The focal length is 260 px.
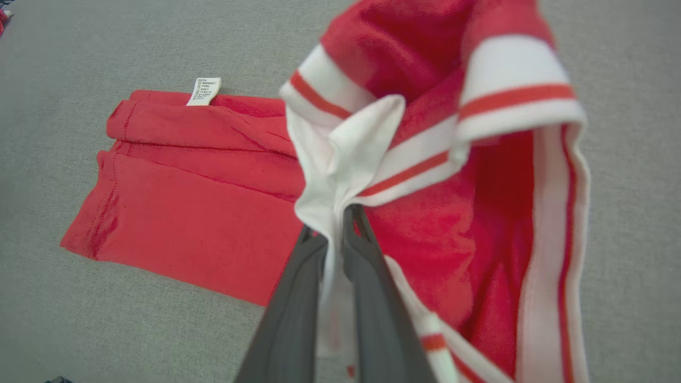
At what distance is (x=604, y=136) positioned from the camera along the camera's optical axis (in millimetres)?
186

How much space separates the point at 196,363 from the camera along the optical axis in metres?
0.177

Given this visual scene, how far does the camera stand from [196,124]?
20.8cm

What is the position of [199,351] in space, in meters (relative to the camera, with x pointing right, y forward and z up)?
(-0.099, 0.178, -0.115)

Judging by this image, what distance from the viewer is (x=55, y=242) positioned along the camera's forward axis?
8.45 inches

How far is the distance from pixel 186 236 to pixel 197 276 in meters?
0.031

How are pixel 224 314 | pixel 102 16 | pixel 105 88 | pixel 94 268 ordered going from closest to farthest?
pixel 224 314, pixel 94 268, pixel 105 88, pixel 102 16

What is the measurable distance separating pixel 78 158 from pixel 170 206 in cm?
12.4

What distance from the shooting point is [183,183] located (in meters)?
0.204

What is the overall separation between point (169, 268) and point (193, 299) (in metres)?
0.029

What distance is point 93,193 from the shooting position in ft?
0.682

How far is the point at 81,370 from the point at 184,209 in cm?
15.0

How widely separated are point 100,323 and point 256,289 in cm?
13.4

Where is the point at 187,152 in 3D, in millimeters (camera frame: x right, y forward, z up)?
(-126, 213, 30)

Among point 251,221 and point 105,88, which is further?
point 105,88

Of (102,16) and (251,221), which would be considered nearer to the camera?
(251,221)

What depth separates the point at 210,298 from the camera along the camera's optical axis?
184mm

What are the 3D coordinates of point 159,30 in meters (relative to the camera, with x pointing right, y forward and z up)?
(-0.201, 0.281, 0.177)

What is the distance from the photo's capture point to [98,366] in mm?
187

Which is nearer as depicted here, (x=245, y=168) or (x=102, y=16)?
(x=245, y=168)

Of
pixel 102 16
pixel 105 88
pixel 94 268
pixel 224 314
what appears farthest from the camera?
pixel 102 16

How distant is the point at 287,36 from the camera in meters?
0.250

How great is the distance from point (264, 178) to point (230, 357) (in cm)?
12.7
